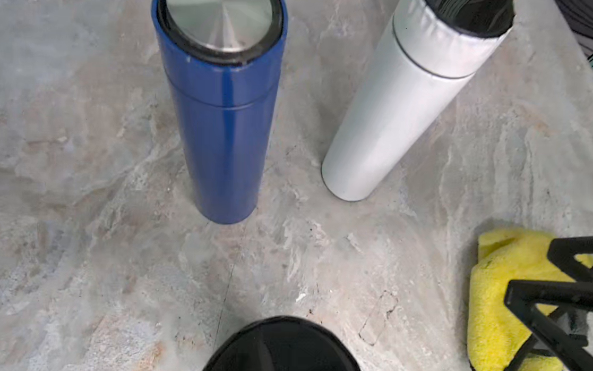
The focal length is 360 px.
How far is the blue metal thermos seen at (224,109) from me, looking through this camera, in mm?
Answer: 191 mm
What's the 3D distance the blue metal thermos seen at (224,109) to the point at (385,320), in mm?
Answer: 266 mm
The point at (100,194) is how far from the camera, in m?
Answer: 0.356 m
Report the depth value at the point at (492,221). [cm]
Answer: 41.9 cm
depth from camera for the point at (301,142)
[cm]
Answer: 41.5 cm
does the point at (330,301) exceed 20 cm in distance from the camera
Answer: Yes
